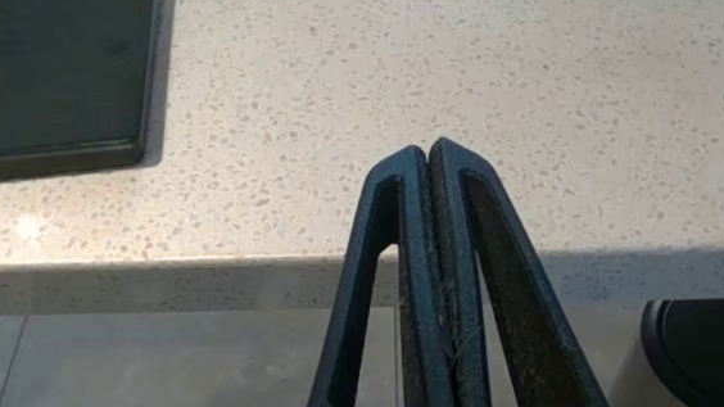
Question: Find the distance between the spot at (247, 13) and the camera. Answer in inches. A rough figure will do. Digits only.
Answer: 17

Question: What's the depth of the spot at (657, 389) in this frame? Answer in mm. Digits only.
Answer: 805

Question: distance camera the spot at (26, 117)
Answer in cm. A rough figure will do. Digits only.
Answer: 38

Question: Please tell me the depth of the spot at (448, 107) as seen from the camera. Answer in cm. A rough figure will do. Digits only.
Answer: 37

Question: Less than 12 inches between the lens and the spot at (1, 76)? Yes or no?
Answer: No

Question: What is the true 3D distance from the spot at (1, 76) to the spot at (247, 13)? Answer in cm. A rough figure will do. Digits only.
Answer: 12

